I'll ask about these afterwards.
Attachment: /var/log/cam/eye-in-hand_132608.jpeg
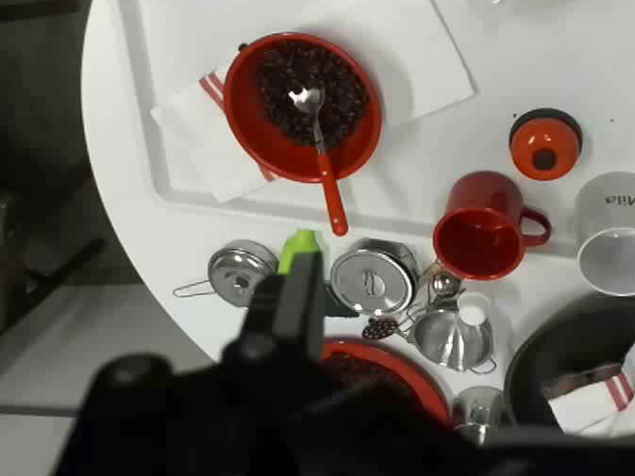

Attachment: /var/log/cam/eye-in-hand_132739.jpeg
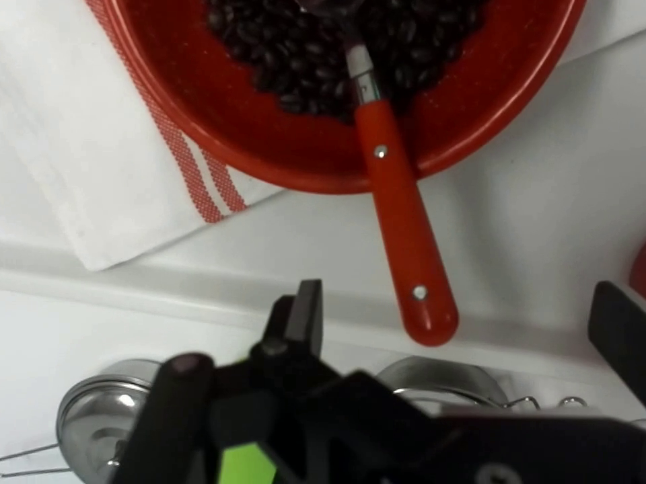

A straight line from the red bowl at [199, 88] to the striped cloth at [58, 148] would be 4.1 inches long.
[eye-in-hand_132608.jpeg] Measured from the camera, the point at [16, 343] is 82.6 inches away.
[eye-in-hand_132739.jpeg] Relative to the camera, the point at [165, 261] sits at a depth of 10.9 inches.
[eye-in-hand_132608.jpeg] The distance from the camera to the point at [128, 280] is 88.4 inches.
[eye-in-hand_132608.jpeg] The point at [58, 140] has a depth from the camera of 78.6 inches.
